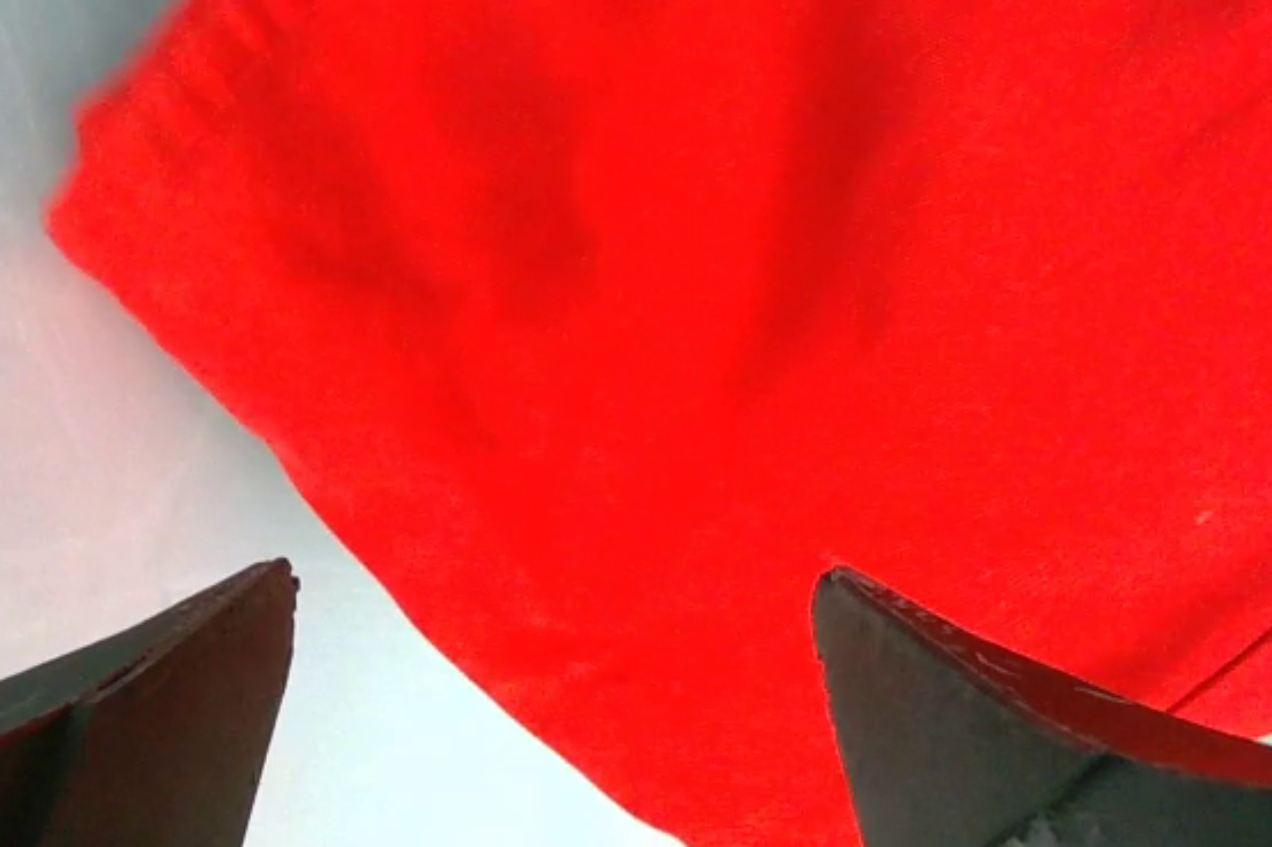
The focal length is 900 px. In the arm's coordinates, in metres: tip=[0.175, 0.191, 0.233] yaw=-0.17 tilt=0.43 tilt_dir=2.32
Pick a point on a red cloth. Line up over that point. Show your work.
Red cloth: at (648, 265)
Going straight down, the gripper lands at: (668, 382)
Error right in the picture: about -0.008 m
Error up in the picture: about 0.026 m
Picture right, in the arm's axes = (cos(yaw), sin(yaw)) = (cos(-0.17), sin(-0.17)) = (0.986, -0.169)
Picture up, in the arm's axes = (-sin(yaw), cos(yaw)) = (0.169, 0.986)
Move = error right * picture right + error up * picture up = -0.008 * (0.986, -0.169) + 0.026 * (0.169, 0.986) = (-0.003, 0.027) m
Target = tip + move = (0.175, 0.191) + (-0.003, 0.027) = (0.172, 0.218) m
Distance to move = sqrt((-0.003)^2 + 0.027^2) = 0.027 m
Lined up already (within 0.02 m)? 0.027 >= 0.02, so no
